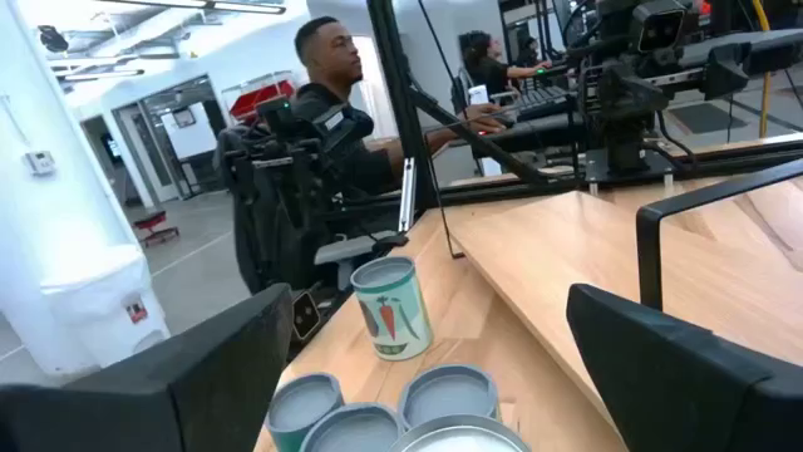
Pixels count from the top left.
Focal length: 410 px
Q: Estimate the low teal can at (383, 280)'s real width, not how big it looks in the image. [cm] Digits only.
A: 5.6
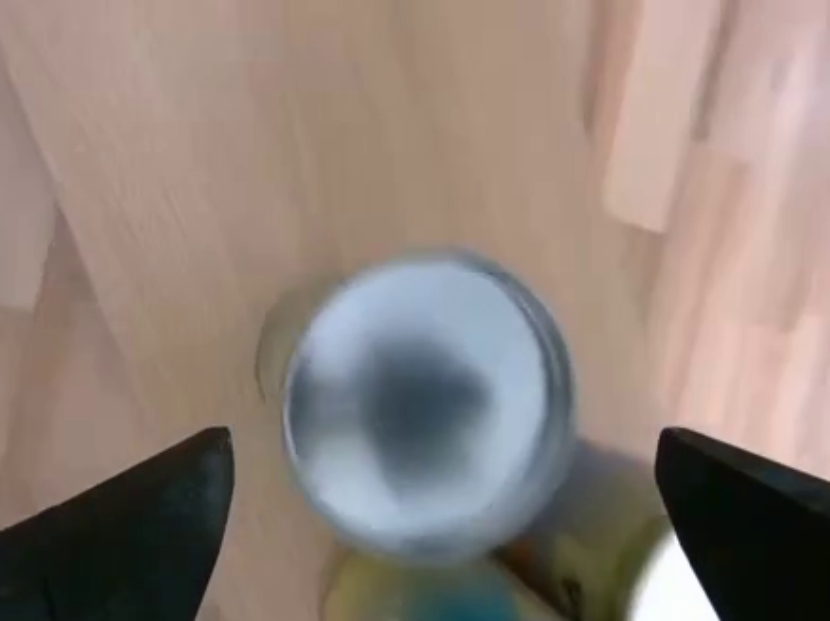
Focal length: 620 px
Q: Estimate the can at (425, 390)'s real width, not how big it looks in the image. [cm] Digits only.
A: 6.5
